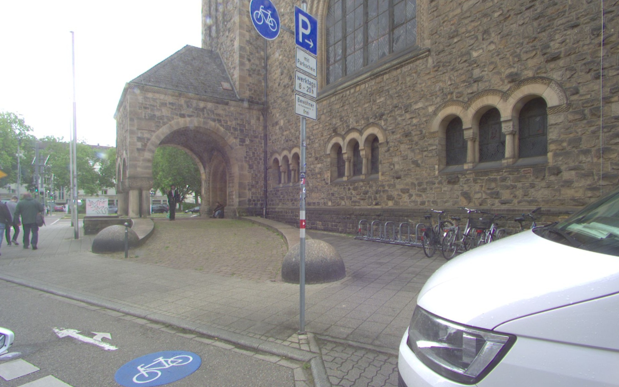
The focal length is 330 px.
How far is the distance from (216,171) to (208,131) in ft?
15.3

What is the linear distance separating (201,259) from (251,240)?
116 inches

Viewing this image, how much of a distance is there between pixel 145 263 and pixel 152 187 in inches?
346

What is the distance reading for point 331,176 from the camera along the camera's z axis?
1435 centimetres

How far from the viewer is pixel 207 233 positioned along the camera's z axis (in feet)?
42.4

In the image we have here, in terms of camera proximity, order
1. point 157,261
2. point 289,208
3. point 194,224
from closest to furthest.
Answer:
point 157,261 < point 194,224 < point 289,208

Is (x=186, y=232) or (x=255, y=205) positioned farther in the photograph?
(x=255, y=205)

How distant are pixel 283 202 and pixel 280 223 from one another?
3.19m

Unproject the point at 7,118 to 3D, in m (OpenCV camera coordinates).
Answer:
(-67.99, -16.15, 74.68)

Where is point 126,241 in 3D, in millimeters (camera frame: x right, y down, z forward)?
(-4982, 1247, 8966)

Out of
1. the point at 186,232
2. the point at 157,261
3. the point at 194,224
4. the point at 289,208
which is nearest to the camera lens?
the point at 157,261

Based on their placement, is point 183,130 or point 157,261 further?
point 183,130

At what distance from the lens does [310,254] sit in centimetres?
616

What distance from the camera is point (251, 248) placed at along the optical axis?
9.91 m

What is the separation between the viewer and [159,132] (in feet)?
53.2

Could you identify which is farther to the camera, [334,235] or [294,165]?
[294,165]

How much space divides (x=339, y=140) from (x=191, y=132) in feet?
32.5

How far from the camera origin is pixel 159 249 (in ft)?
32.8

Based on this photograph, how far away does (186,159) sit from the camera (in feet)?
213

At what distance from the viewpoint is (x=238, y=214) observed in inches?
721

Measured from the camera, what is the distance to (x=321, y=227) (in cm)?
1477

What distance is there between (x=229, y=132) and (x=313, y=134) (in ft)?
17.3

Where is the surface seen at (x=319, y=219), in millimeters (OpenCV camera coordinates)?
(426, 1127, 14803)
